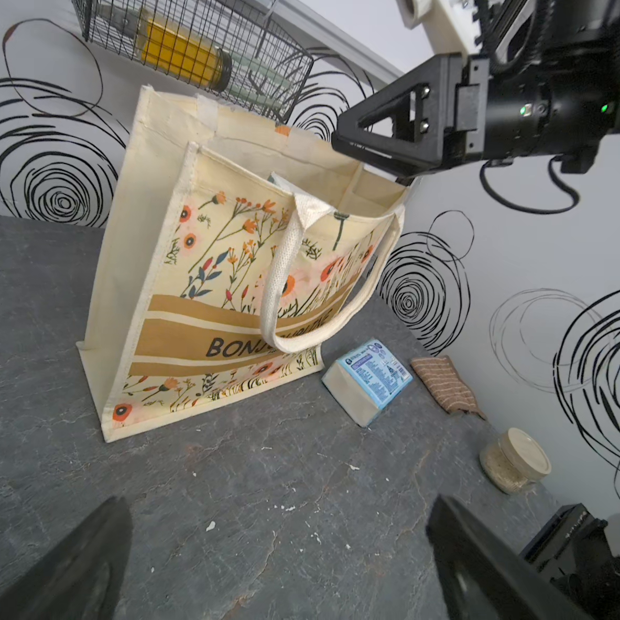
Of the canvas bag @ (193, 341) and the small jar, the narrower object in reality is the small jar.
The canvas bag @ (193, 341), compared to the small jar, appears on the left side in the image.
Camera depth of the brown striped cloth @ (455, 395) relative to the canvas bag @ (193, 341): farther.
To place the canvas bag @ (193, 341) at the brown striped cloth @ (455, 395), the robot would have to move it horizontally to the right in the image.
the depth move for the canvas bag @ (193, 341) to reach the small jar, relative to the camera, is farther
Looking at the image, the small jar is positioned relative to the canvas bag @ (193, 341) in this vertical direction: down.
